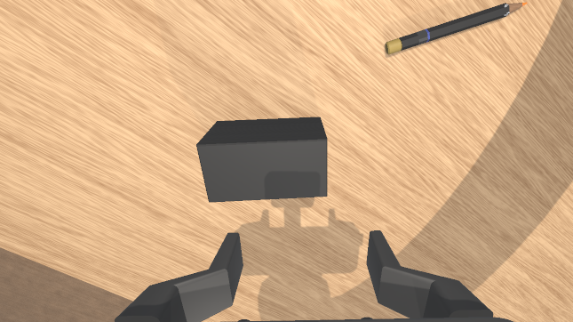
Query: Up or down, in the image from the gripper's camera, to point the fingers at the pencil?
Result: Up
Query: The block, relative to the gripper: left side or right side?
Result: Left
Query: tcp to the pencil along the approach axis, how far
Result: About 5.9 in
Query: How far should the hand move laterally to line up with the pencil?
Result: 4.8 in to the right
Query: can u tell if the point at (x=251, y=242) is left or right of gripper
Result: Left
